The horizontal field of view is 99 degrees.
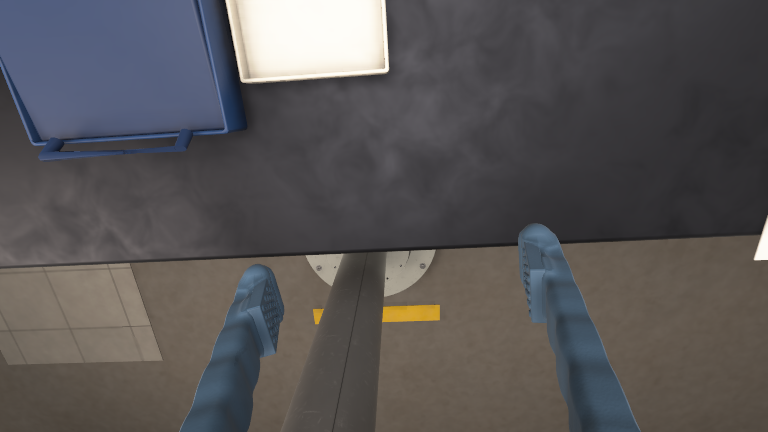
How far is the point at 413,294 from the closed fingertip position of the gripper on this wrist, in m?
1.298

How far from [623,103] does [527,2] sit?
0.155 m

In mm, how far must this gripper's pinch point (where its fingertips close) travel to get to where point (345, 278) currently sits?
715

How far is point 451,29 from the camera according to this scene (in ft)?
1.148

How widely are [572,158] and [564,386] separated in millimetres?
359

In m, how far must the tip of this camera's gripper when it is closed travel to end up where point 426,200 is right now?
0.247

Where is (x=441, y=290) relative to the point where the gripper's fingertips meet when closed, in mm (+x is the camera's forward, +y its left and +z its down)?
(1243, -242, 292)

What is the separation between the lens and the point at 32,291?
1.490 m

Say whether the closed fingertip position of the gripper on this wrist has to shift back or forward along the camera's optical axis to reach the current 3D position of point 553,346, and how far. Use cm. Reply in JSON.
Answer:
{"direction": "back", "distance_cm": 6.0}

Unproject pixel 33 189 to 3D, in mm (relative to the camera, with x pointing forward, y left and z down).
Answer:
(425, 453, -34)

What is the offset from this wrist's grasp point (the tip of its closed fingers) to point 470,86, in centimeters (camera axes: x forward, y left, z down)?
(19.3, -9.1, -17.3)

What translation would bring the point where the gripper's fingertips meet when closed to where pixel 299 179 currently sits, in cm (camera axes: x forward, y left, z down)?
(23.4, 11.1, -7.4)

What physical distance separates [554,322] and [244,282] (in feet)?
0.442

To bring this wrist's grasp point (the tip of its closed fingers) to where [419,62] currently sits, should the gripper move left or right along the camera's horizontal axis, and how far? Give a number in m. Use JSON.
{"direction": "right", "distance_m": 0.033}

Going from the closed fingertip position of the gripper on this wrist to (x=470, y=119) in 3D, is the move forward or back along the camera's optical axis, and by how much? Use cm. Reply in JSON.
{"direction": "forward", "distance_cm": 20.4}

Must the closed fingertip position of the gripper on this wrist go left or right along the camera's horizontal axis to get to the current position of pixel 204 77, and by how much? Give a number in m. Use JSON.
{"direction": "left", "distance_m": 0.185}

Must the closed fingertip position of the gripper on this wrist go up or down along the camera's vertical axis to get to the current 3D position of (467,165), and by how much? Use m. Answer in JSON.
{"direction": "up", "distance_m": 0.090}

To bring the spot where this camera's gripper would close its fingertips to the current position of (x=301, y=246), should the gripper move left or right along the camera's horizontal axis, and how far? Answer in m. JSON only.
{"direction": "left", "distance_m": 0.116}

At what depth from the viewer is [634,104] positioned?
1.205 feet

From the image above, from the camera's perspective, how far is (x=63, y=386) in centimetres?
167.3
